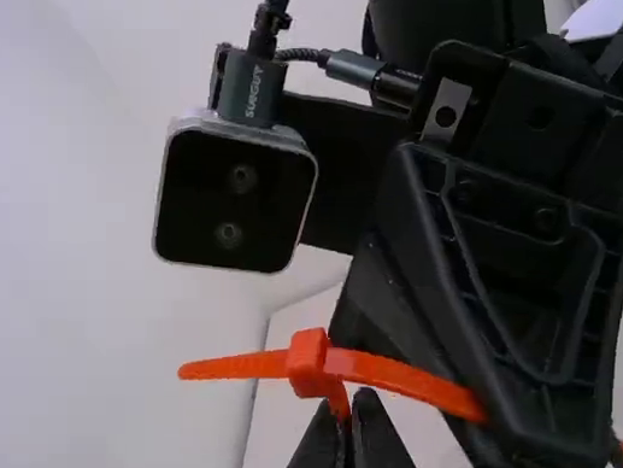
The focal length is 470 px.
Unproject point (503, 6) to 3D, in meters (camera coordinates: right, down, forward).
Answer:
(0.080, -0.095, 0.193)

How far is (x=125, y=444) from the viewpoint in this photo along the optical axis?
0.54 meters

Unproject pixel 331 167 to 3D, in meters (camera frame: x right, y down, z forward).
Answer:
(0.007, -0.021, 0.149)

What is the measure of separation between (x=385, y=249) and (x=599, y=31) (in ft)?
0.64

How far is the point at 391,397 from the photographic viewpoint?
2.155 ft

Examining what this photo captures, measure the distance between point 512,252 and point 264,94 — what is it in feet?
0.26

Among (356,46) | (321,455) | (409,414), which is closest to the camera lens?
(321,455)

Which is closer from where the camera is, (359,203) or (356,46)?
(359,203)

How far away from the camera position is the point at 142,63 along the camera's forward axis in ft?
2.81

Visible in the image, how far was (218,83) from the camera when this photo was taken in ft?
0.47

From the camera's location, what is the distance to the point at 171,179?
0.430 feet

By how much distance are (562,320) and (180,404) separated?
64.7cm

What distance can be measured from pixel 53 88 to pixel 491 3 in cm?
73.7

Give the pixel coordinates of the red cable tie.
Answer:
(307, 362)

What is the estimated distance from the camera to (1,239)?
532 mm

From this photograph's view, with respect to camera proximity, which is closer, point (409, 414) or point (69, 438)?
point (69, 438)

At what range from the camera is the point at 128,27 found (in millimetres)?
832

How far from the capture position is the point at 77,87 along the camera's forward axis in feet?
2.65
